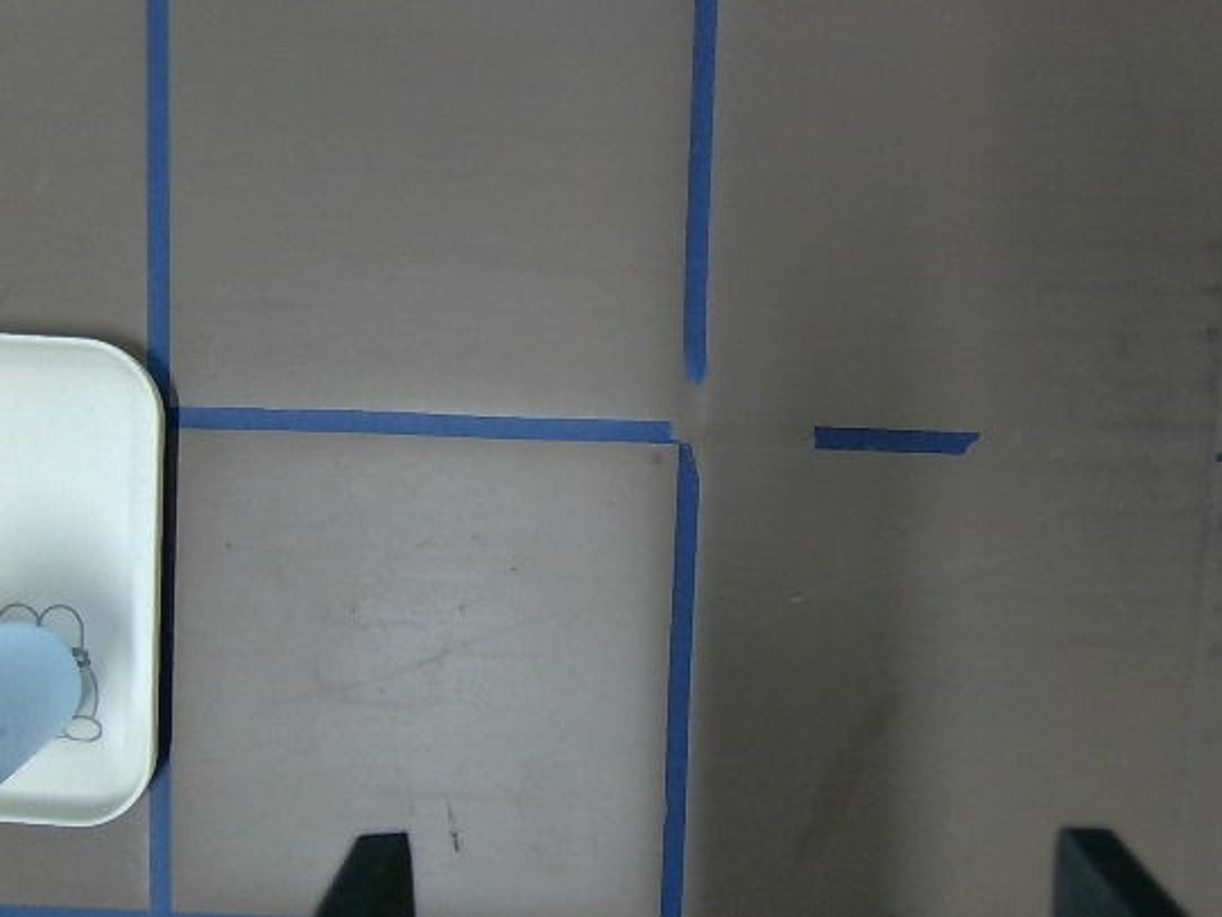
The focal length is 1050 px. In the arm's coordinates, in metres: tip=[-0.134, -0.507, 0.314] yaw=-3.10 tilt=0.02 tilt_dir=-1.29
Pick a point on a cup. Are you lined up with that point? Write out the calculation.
Cup: at (5, 687)
Going straight down, the gripper lands at: (689, 534)
Offset right in the image ≈ -0.273 m
Offset up in the image ≈ -0.050 m
Image right, in the arm's axes = (cos(yaw), sin(yaw)) = (cos(-3.10), sin(-3.10)) = (-0.999, -0.042)
Image up, in the arm's axes = (-sin(yaw), cos(yaw)) = (0.042, -0.999)
Move = offset right × image right + offset up × image up = -0.273 × (-0.999, -0.042) + (-0.050) × (0.042, -0.999) = (0.271, 0.061) m
New position = tip + move = (-0.134, -0.507) + (0.271, 0.061) = (0.137, -0.446) m
Distance to move = √(0.271² + 0.061²) = 0.278 m
Lined up (within 0.02 m)? 0.278 ≥ 0.02, so no
